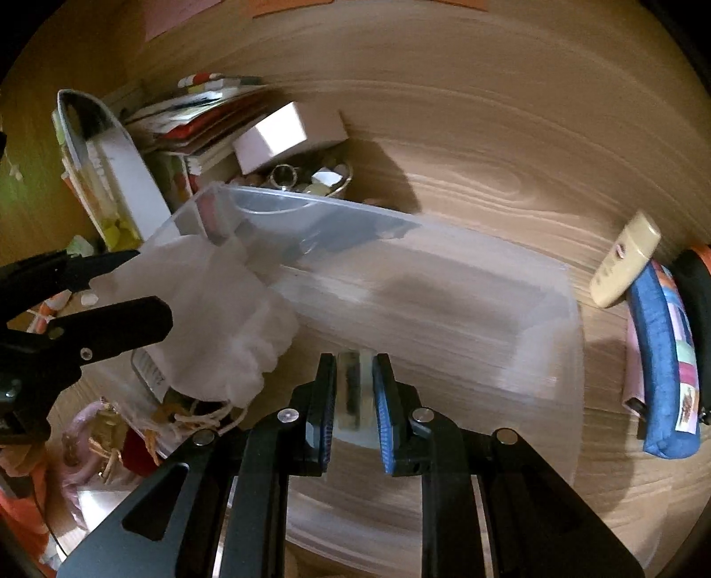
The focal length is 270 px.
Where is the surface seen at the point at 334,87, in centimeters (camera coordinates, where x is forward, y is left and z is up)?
(18.9, 1.4, 18.4)

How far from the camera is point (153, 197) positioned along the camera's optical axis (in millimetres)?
183

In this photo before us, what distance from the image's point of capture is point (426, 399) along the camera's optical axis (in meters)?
0.158

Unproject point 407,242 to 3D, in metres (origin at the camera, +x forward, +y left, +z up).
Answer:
(0.158, -0.033, 0.033)

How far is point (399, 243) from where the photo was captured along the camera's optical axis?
0.161 metres

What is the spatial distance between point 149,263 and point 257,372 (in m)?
0.080

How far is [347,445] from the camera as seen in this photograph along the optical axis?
0.143m

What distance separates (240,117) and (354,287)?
18.0cm

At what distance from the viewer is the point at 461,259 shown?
14.9 cm

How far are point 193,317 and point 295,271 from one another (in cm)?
11.4

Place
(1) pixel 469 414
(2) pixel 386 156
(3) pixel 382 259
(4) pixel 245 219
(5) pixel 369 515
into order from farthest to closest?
(2) pixel 386 156, (4) pixel 245 219, (3) pixel 382 259, (1) pixel 469 414, (5) pixel 369 515

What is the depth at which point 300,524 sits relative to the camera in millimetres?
114

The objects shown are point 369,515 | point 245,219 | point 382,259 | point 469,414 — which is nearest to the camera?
point 369,515

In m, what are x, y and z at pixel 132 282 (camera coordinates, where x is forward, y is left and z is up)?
(0.101, 0.104, 0.008)

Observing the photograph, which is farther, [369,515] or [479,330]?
[479,330]

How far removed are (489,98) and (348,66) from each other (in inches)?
4.62

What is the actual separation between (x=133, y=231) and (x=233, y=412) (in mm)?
287

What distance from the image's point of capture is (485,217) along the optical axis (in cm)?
23.3

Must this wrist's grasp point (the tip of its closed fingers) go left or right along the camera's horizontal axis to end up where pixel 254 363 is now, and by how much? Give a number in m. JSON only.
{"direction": "left", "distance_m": 0.048}

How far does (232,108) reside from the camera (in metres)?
0.170

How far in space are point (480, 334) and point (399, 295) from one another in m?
0.067

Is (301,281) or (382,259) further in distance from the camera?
(301,281)

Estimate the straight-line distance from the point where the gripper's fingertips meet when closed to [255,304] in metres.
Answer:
0.062

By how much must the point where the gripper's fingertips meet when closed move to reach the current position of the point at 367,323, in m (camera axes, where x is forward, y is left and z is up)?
(0.063, -0.011, 0.019)

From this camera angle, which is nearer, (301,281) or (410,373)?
(410,373)

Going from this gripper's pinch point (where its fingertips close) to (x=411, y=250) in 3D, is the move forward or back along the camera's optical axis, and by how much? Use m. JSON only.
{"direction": "forward", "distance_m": 0.032}

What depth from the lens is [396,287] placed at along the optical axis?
0.196 meters
